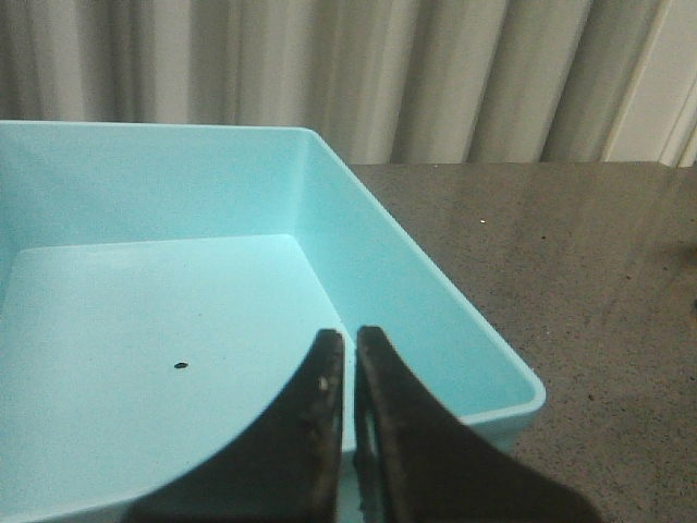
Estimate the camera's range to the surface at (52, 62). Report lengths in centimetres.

54.5

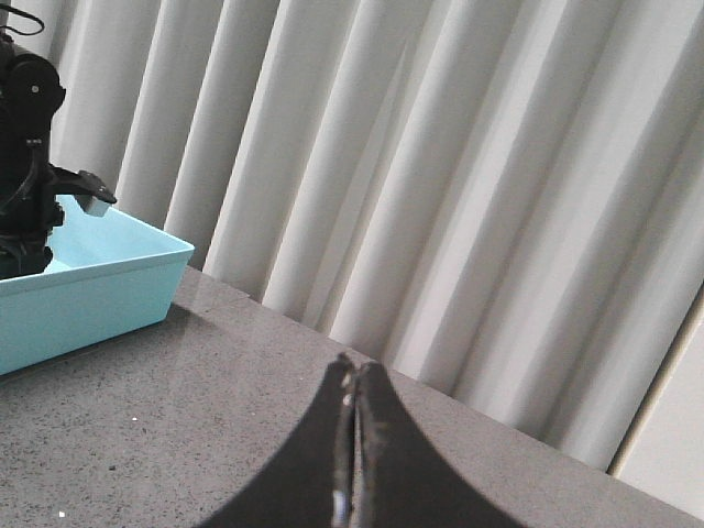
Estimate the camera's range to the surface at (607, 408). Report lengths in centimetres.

69.6

